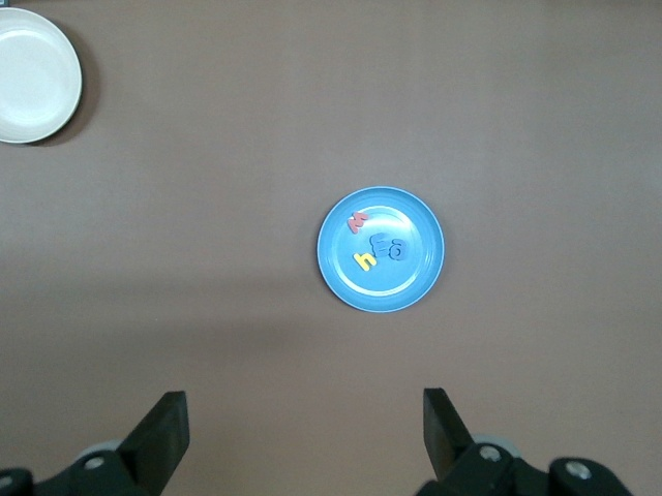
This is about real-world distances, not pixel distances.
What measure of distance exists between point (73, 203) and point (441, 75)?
62.1 centimetres

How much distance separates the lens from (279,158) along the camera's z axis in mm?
637

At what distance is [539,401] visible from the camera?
663 millimetres

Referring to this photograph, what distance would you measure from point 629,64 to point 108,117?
83.4cm

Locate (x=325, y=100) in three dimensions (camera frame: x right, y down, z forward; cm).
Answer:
(-1.3, -23.6, 63.2)

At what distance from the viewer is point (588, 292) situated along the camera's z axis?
0.65 m

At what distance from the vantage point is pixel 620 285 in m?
0.65

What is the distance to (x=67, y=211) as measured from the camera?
2.096ft

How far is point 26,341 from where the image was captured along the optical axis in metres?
0.65

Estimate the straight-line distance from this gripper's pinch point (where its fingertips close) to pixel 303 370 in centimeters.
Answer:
51.4

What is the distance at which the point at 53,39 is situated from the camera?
610mm

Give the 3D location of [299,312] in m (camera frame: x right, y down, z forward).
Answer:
(-0.055, 0.102, 0.652)

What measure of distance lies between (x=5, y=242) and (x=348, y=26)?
0.65 metres

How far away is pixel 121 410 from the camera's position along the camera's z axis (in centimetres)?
65.8

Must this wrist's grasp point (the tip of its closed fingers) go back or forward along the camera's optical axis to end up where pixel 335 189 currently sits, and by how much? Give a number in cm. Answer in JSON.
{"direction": "forward", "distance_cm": 47.7}

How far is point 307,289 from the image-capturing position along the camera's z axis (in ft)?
2.13

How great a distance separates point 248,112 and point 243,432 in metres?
0.52

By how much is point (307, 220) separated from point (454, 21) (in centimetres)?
39.1

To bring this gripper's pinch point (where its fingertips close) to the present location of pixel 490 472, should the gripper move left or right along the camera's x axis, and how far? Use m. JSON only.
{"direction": "right", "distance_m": 0.049}

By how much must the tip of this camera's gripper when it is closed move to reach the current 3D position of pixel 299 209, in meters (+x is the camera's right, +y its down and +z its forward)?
(-0.043, -0.125, 0.478)

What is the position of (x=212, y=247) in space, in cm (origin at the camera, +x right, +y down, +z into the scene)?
(-19.4, -0.4, 64.4)

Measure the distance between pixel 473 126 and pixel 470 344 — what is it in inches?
13.94
